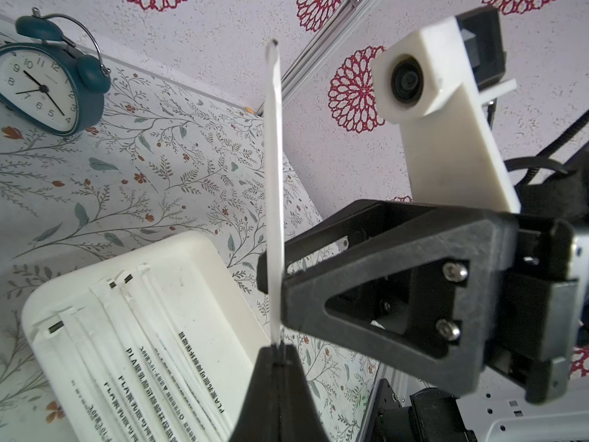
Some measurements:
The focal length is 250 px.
is the point at [90, 297] closer than 0.14 metres to the camera
(yes/no)

no

Work out how far the point at [109, 61] is from the camera's viewpoint.

0.387 metres

Which has the larger distance to the camera, the point at [341, 224] or the point at [367, 395]?

the point at [367, 395]

